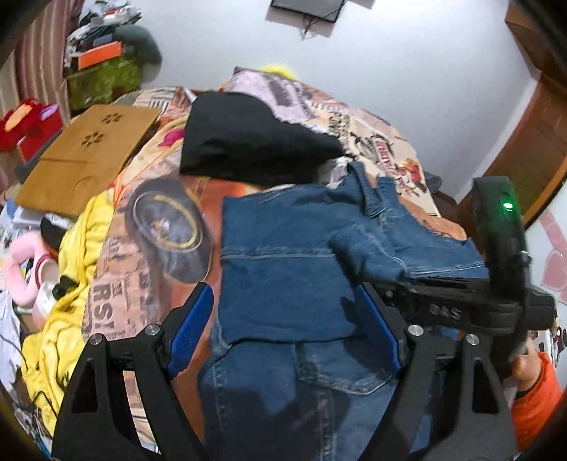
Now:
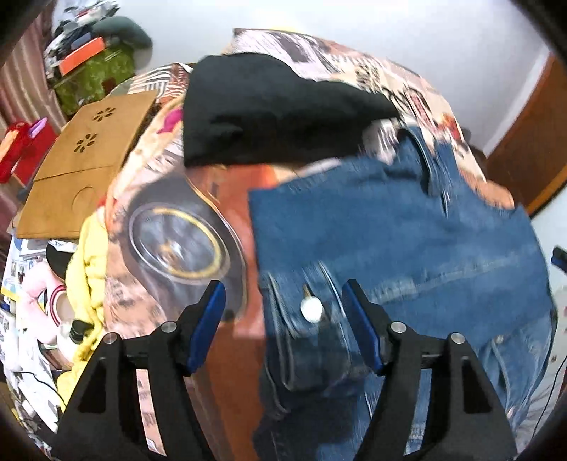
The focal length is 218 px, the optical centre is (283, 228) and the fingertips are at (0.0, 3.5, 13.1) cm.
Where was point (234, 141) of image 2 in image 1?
[218, 161]
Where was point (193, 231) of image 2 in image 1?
[180, 216]
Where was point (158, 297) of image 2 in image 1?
[146, 255]
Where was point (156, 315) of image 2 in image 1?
[141, 268]
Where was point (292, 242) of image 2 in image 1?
[250, 235]
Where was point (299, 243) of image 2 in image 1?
[255, 237]
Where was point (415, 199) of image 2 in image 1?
[350, 216]
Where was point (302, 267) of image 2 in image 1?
[254, 251]
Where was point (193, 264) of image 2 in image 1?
[176, 238]
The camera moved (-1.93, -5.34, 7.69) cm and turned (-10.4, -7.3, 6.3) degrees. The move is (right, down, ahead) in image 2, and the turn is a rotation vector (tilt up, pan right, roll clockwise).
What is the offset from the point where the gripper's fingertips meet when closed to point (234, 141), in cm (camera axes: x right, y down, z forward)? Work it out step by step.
Match in image 1: (218, 161)
Lens distortion: too large to triangulate
Depth ≈ 22.2 cm
Right of the camera ≈ -5.5 cm
Down from the camera ≈ -9.6 cm
From the fingertips = (right, down, depth) − fingertips = (-5.5, -9.6, 22.2) − (0.0, 3.5, 13.1) = (-5.5, -13.1, 9.1) cm
If I closed now, would that point be between the fingertips? no
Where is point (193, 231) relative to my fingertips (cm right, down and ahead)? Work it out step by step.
Match in image 1: (180, 216)
Lens distortion: small
Without the rotation = (180, 216) rotated by (10.4, 7.3, -6.3) degrees = (208, 187)
Disparity in y = 187 − 231 = -44 px
Pixels from centre = 187 − 228 = -41 px
Depth = (focal length × move down − pixels from centre × move ahead) / disparity = (218 × (-5.34) − (-41) × 7.69) / (-44) = (-1164.12 − (-315.29)) / (-44) = -848.83 / (-44) = 19.3 cm
Right of the camera ≈ -8.5 cm
Down from the camera ≈ 0.2 cm
From the fingertips = (right, down, depth) − fingertips = (-8.5, 0.2, 19.3) − (0.0, 3.5, 13.1) = (-8.5, -3.3, 6.2) cm
If I closed now, would that point be between the fingertips? no
